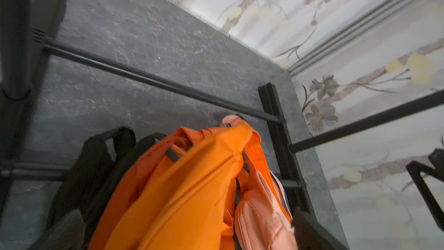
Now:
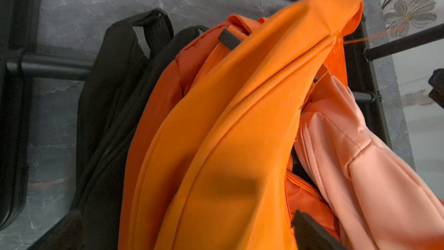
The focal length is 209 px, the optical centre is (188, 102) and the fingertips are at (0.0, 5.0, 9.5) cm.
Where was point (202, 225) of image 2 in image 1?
out of view
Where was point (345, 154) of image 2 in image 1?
[267, 237]
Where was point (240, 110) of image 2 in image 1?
[170, 211]
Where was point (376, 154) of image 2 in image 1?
[285, 237]
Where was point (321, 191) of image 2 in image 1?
out of view
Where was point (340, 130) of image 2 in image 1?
[261, 217]
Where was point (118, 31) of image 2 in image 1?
[94, 144]
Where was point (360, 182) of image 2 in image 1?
out of view
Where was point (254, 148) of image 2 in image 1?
[180, 240]
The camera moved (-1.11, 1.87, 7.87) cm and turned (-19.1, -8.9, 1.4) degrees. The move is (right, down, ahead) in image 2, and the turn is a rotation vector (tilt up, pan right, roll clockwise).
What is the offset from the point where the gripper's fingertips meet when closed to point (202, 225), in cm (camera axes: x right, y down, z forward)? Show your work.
In image 1: out of view, so can't triangulate
Depth ≈ 9.8 cm
Right of the camera ≈ 0.6 cm
Down from the camera ≈ 5.4 cm
From the fingertips = (right, down, depth) - fingertips = (0.6, 5.4, 9.8) - (0.0, 5.0, 9.5) = (0.6, 0.4, 0.3) cm
Is that point where the fingertips would close? yes
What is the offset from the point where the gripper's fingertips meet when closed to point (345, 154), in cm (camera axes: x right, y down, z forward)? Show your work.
In image 1: (267, 237)
Lens distortion: small
Corrected for the turn = (267, 237) rotated by (19.1, 8.9, -1.4) degrees = (295, 157)
Parallax in x = 295 - 345 = -50 px
Pixels from centre = 295 - 188 = 107 px
Depth = (focal length * move right - pixels from centre * move ahead) / parallax = (209 * (-1.11) - 107 * 7.87) / (-50) = (-231.99 - 842.09) / (-50) = -1074.08 / (-50) = 21.5 cm
Right of the camera ≈ 16.2 cm
Down from the camera ≈ 5.0 cm
From the fingertips = (right, down, depth) - fingertips = (16.2, 5.0, 21.5) - (0.0, 5.0, 9.5) = (16.2, 0.0, 12.0) cm
Is that point where the fingertips would close? no
